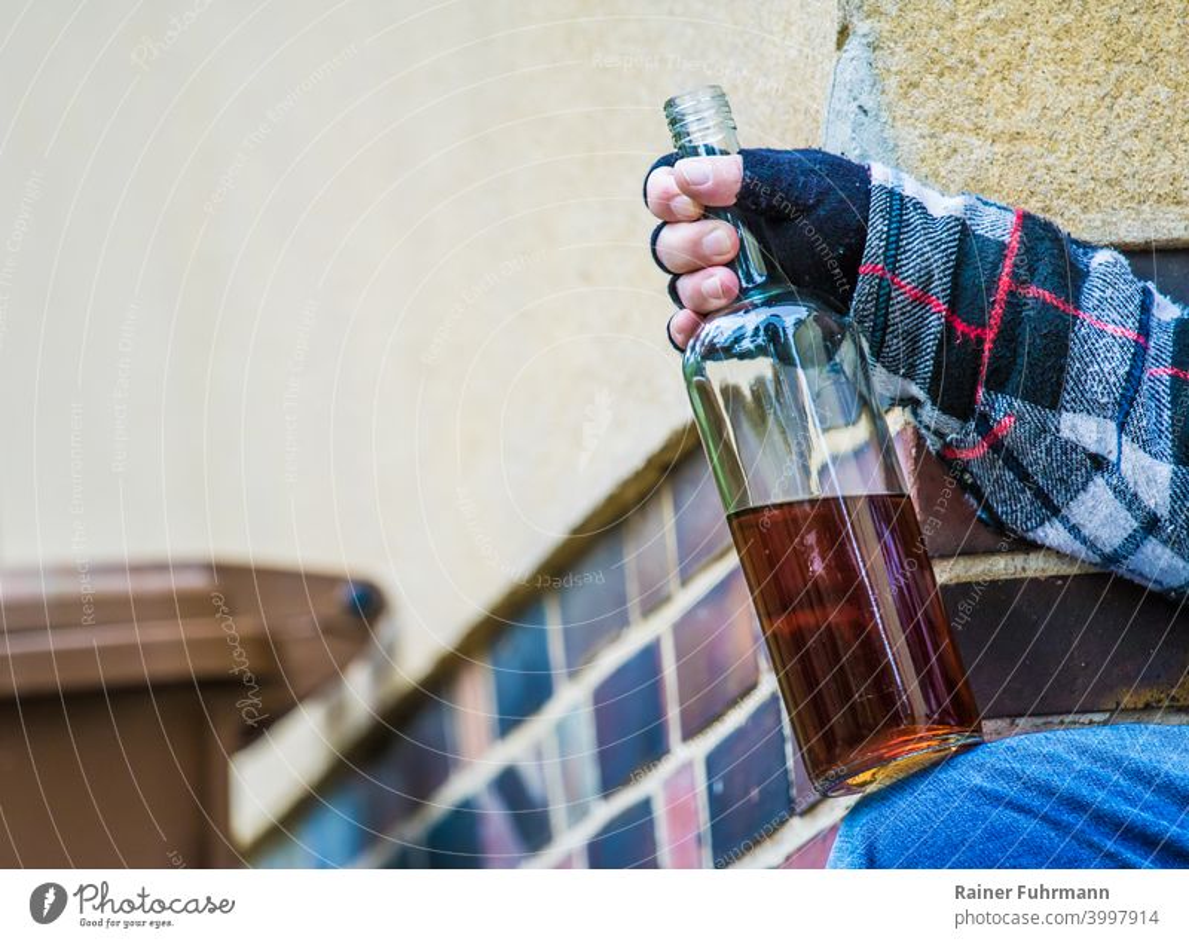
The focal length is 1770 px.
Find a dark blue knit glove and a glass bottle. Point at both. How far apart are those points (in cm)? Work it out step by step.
Dark blue knit glove: pixel (803, 214), depth ≈ 74.9 cm
Glass bottle: pixel (819, 513), depth ≈ 72.2 cm
Difference in the image plane ≈ 12.6 cm
Depth difference = 74.9 - 72.2 = 2.7 cm
Straight-line distance = sqrt(difference in the image plane^2 + depth difference^2) = sqrt(12.6^2 + 2.7^2) = 12.9 cm
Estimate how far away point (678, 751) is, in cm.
94.4
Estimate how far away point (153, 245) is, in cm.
90.1
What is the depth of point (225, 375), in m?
0.917
